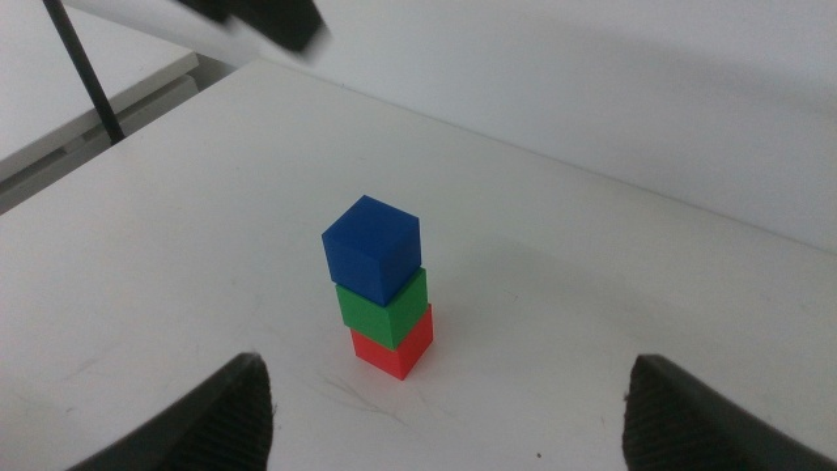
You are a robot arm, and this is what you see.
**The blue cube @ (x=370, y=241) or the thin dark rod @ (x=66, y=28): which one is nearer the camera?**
the blue cube

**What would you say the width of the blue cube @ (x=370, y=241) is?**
2.8 in

